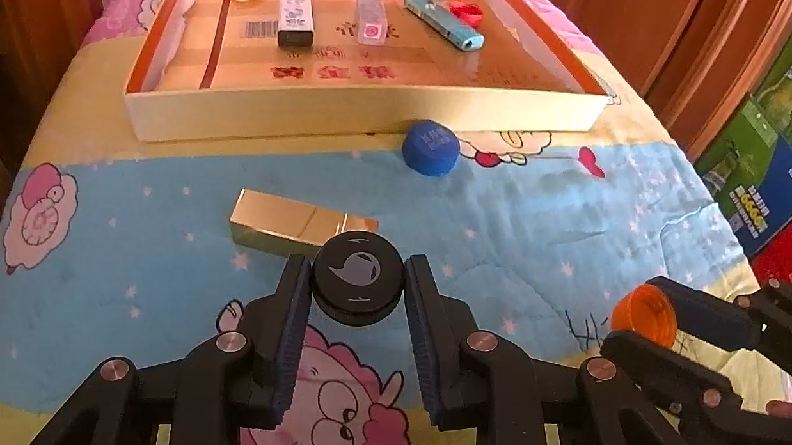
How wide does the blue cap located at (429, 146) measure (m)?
roughly 0.029 meters

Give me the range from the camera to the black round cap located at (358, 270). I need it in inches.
roughly 4.7 inches

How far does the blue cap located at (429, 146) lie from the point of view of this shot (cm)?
roughly 20.2 centimeters

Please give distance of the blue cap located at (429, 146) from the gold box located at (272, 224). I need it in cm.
roughly 9.1 centimeters

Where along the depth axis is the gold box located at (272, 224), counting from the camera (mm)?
roughly 156 millimeters

